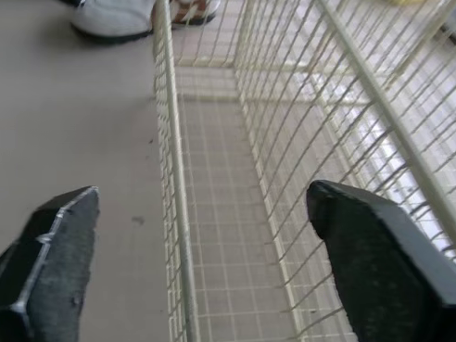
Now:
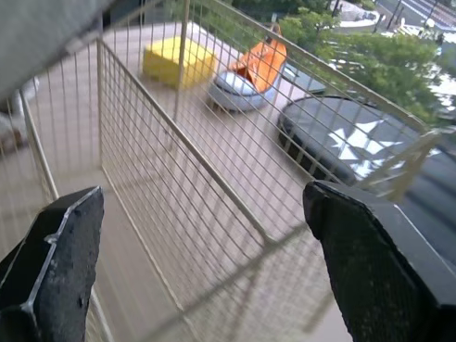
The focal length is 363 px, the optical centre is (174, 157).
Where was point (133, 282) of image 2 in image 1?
hidden
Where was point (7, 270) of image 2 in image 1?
on the gripper
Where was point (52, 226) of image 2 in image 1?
on the gripper
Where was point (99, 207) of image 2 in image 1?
on the gripper
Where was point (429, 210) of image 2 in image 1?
out of view
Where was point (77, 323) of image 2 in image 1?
on the gripper
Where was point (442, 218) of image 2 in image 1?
out of view
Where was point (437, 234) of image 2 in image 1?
out of view
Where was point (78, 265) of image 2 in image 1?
on the gripper
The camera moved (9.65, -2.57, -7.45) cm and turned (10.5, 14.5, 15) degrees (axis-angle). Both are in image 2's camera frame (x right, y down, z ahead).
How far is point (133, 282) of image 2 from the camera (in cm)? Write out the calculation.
Same point in image 1: hidden, so can't triangulate
Depth ≈ 31.9 cm
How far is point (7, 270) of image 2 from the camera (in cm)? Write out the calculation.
Same point in image 1: it moves with the camera, so can't triangulate
Depth ≈ 6.4 cm
